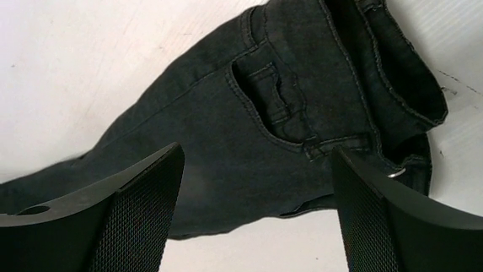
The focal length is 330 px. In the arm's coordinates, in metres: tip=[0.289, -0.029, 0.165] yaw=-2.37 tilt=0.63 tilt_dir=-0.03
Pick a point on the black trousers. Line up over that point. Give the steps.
Black trousers: pixel (315, 72)
Going straight down, the gripper lands at: (326, 79)
Gap right in the picture ≈ -0.009 m
Gap up in the picture ≈ 0.004 m
Picture right, in the arm's axes = (cos(yaw), sin(yaw)) = (cos(-2.37), sin(-2.37)) = (-0.717, -0.697)
Picture up, in the arm's axes = (-sin(yaw), cos(yaw)) = (0.697, -0.717)
Move = gap right × picture right + gap up × picture up = -0.009 × (-0.717, -0.697) + 0.004 × (0.697, -0.717) = (0.009, 0.003) m
Goal = tip + move = (0.289, -0.029) + (0.009, 0.003) = (0.298, -0.026) m
Distance to move = √(0.009² + 0.003²) = 0.009 m
Lined up already (within 0.02 m)? 0.009 < 0.02, so yes
